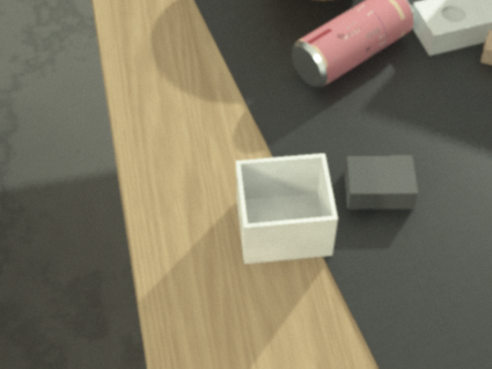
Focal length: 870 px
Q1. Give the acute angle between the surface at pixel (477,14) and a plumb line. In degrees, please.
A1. 90 deg

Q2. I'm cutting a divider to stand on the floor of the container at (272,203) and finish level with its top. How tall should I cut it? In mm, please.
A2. 57 mm

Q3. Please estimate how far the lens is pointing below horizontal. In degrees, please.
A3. 55 deg

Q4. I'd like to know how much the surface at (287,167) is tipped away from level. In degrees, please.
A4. 90 deg

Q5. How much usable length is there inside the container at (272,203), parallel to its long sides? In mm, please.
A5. 73 mm

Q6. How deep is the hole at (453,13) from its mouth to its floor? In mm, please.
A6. 6 mm

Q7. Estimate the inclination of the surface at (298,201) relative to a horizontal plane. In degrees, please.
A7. 0 deg

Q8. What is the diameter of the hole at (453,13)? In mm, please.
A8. 26 mm

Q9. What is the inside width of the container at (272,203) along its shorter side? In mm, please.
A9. 63 mm

